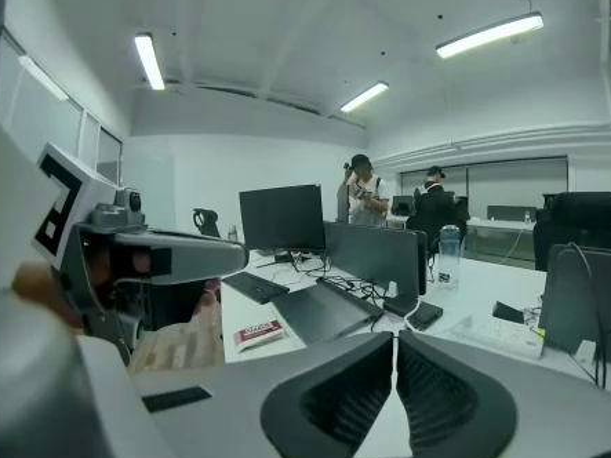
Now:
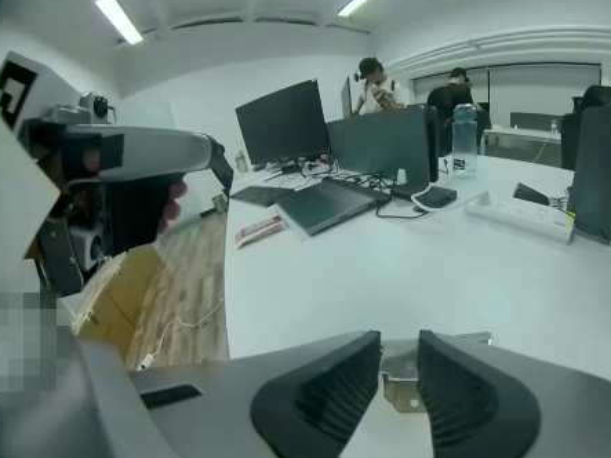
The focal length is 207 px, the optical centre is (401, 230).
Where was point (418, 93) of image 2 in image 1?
[404, 185]
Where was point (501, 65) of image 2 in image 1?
[478, 163]
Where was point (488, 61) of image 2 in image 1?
[467, 160]
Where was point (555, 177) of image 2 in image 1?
[529, 285]
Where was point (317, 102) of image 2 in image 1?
[318, 204]
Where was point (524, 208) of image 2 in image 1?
[502, 329]
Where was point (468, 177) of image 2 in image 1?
[451, 288]
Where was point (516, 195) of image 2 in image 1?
[495, 313]
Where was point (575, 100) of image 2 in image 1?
[546, 197]
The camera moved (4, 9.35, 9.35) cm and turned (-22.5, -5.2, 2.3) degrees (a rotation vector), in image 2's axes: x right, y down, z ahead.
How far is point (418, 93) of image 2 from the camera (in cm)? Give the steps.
In image 1: (404, 185)
Lens distortion: too large to triangulate
Depth ~ 417.5 cm
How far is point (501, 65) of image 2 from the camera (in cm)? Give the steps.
In image 1: (478, 163)
Lens distortion: too large to triangulate
Depth ~ 269.2 cm
